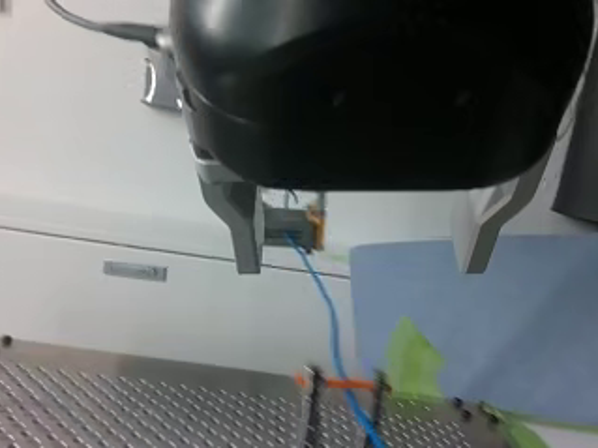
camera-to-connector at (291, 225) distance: 41.9 cm.
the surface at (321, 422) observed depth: 53.9 cm.
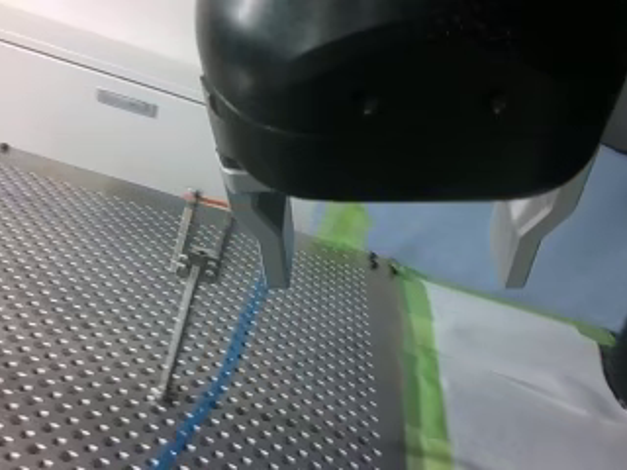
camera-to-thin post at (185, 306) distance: 42.5 cm.
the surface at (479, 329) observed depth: 72.9 cm.
